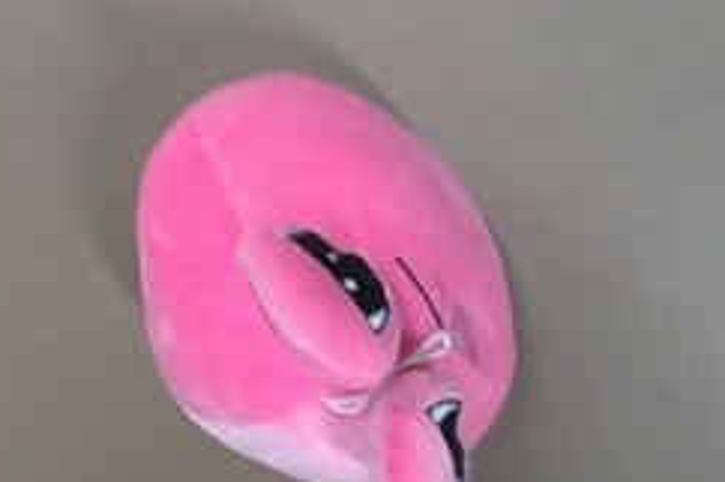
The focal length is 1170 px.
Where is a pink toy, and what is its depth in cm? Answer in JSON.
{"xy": [328, 294], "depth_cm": 37.4}
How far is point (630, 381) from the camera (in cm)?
55.7
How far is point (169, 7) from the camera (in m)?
0.537
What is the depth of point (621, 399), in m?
0.561
